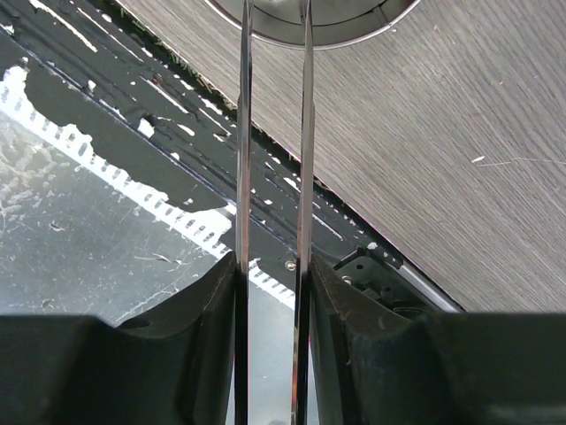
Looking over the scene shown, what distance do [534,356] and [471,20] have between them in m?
0.23

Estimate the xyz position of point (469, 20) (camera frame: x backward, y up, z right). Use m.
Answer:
(-0.199, 0.113, 0.111)

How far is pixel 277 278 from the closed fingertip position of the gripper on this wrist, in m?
0.21

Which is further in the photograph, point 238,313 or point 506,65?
point 506,65

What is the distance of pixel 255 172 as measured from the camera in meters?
0.28

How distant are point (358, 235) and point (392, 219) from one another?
0.109 feet

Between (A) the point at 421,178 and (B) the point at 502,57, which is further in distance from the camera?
(A) the point at 421,178

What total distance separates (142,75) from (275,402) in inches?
18.93

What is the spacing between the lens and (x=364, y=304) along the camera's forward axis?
88mm

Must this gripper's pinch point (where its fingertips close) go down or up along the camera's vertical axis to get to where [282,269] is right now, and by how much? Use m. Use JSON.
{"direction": "down", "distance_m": 0.034}

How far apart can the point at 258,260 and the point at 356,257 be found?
94mm

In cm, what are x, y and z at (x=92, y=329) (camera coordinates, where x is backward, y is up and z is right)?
(-3.8, -1.2, -2.0)

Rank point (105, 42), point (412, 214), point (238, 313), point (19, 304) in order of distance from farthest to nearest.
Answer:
point (19, 304) > point (412, 214) > point (105, 42) > point (238, 313)

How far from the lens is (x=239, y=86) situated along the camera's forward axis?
9.45 inches

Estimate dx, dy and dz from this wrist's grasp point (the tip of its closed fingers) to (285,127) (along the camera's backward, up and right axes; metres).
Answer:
(-0.107, 0.083, 0.007)

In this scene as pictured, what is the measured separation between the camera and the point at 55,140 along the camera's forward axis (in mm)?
287

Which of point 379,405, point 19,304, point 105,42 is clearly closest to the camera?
point 379,405

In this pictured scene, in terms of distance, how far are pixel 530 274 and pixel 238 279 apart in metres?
0.30

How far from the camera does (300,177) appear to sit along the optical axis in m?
0.28

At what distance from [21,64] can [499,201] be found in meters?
0.37

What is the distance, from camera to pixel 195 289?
0.10m

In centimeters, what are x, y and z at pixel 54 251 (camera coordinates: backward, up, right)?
(-37.7, -3.8, -24.5)

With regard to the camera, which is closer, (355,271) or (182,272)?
(355,271)

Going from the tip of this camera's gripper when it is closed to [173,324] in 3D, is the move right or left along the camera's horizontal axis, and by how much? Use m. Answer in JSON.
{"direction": "left", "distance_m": 0.019}

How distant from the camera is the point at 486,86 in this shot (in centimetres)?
21.9

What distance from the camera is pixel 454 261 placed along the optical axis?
311mm

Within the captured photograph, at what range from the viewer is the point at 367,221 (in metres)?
0.30
